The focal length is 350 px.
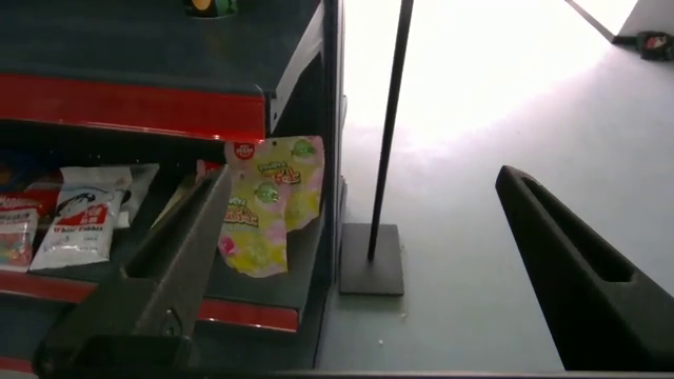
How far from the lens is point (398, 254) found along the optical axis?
1240mm

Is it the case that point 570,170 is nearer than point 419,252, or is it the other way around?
point 419,252

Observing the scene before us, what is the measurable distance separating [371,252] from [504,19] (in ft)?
7.65

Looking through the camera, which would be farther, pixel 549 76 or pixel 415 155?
pixel 549 76

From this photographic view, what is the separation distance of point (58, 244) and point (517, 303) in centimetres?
129.3

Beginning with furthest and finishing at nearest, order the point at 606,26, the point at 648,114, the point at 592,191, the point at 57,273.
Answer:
the point at 606,26 > the point at 648,114 > the point at 592,191 > the point at 57,273

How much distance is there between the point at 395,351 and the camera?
1.07 meters

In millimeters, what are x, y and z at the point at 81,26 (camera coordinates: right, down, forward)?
(-286, -185, 384)

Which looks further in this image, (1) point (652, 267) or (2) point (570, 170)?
(2) point (570, 170)

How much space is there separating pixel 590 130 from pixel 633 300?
2.16 meters

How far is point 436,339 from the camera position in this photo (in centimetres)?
109.8

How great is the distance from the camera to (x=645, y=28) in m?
2.39

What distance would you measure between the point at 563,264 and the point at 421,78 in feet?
7.09

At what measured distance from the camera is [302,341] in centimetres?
96.1

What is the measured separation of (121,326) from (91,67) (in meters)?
0.33

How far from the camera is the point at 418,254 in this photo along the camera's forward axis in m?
1.30

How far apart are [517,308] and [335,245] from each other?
0.67m

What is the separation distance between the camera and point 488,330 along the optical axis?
1123 mm

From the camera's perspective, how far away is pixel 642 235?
4.529 feet

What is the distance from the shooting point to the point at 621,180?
61.94 inches

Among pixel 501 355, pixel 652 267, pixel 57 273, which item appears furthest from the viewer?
pixel 652 267

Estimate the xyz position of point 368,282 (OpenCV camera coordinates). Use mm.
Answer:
(105, 309, 1172)

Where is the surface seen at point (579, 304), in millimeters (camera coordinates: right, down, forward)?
(58, 27, 83)
